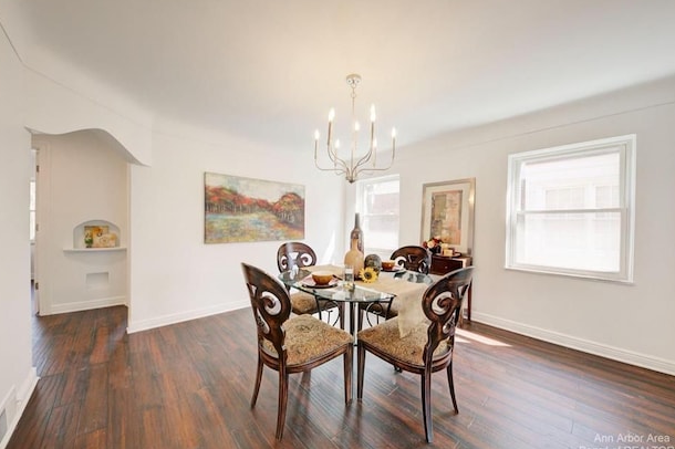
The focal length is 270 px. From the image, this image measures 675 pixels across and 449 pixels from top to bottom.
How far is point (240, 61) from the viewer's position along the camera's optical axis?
2015 mm

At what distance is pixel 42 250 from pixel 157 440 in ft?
11.7

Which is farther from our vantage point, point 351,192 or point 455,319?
point 351,192

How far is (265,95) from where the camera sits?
8.34 feet

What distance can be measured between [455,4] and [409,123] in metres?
1.75

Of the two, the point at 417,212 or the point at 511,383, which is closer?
the point at 511,383

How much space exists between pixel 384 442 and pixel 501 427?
77 cm

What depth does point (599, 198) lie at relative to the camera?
268cm

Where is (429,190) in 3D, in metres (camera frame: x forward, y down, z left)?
(3.93, -0.50, -1.37)

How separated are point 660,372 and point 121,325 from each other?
5.49m

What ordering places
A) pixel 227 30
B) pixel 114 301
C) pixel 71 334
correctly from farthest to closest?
pixel 114 301, pixel 71 334, pixel 227 30

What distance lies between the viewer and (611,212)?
2.60 meters

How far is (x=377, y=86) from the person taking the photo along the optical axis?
92.4 inches

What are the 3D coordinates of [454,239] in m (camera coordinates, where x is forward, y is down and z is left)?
(3.65, 0.21, -1.60)

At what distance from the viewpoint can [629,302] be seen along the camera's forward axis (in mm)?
2452

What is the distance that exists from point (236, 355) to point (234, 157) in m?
2.63

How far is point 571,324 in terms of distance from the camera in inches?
108

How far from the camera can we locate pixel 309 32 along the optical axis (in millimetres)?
1694

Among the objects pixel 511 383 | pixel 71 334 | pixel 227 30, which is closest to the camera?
pixel 227 30

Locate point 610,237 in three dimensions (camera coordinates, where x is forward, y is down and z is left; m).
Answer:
(2.62, 0.13, -2.69)

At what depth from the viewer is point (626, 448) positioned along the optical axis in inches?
60.1

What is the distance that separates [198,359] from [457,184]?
364cm

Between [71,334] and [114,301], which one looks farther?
[114,301]
